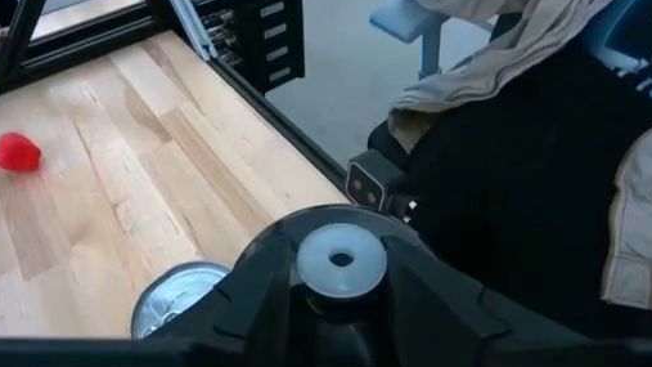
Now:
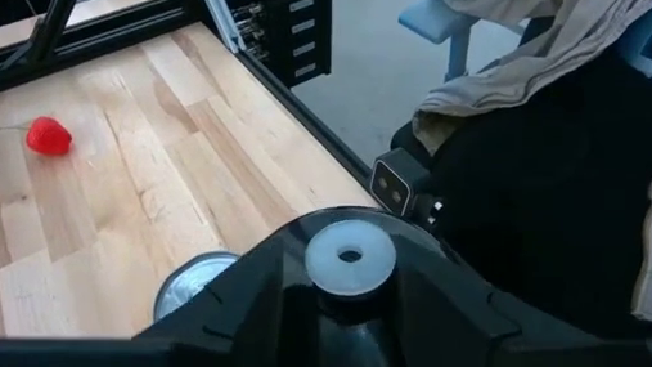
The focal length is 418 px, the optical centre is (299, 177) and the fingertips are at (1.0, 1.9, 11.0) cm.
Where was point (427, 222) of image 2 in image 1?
[403, 221]
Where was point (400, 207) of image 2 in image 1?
[376, 208]
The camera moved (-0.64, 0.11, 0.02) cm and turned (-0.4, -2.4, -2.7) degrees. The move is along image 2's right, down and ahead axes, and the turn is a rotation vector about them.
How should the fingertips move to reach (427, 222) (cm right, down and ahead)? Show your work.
Match in image 1: (403, 221)
Lens distortion: small
With the camera's turn undone = (403, 221) rotated by (0.4, 2.4, 2.7) degrees = (420, 224)
Shift in x = 420 - 427 = -7 px, too small to triangulate
Depth by eye ~ 34.5 cm
Right of the camera = (x - centre x) * depth / focal length = (427 - 299) * 34.5 / 418 = 10.6 cm
Down from the camera = (y - centre y) * depth / focal length = (222 - 177) * 34.5 / 418 = 3.7 cm
Offset = (right, down, depth) - fingertips = (10.6, 3.7, 34.5) - (1.0, 1.9, 11.0) = (9.6, 1.8, 23.5) cm
If I closed now, would that point be between the fingertips? no
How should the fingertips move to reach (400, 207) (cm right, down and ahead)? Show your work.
Match in image 1: (376, 208)
Lens distortion: small
With the camera's turn undone = (376, 208) rotated by (0.4, 2.4, 2.7) degrees = (393, 209)
Shift in x = 393 - 400 = -7 px, too small to triangulate
Depth by eye ~ 34.9 cm
Right of the camera = (x - centre x) * depth / focal length = (400 - 299) * 34.9 / 418 = 8.4 cm
Down from the camera = (y - centre y) * depth / focal length = (207 - 177) * 34.9 / 418 = 2.5 cm
Offset = (right, down, depth) - fingertips = (8.4, 2.5, 34.9) - (1.0, 1.9, 11.0) = (7.4, 0.6, 23.9) cm
If I closed now, would that point be between the fingertips? no
